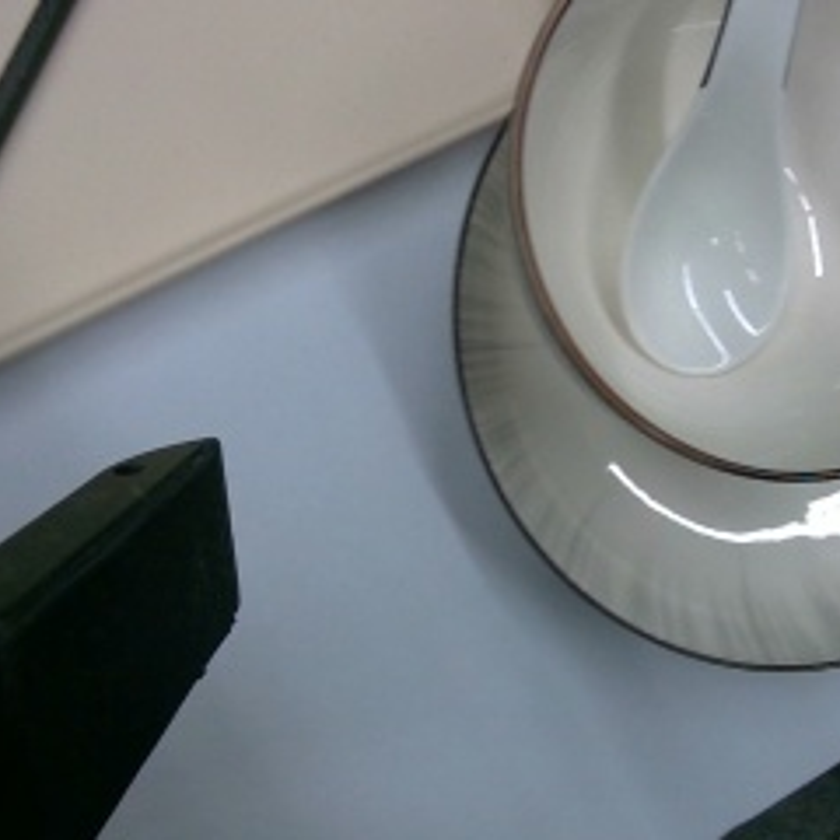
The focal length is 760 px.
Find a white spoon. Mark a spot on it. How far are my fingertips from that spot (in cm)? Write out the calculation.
Where the fingertips would meet: pixel (594, 463), depth ≈ 11.2 cm
White spoon: pixel (701, 264), depth ≈ 18.6 cm
Ahead = object depth - fingertip depth = 18.6 - 11.2 = 7.4 cm
Right of the fingertips ≈ 3.2 cm
Down from the fingertips ≈ -4.4 cm
Straight-line distance = √(ahead² + right² + down²) = √(7.4² + 3.2² + (-4.4)²) = 9.2 cm
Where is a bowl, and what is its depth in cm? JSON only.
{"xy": [792, 211], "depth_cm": 19.7}
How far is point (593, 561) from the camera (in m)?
0.197
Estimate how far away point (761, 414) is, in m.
0.190
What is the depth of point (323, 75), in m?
0.200
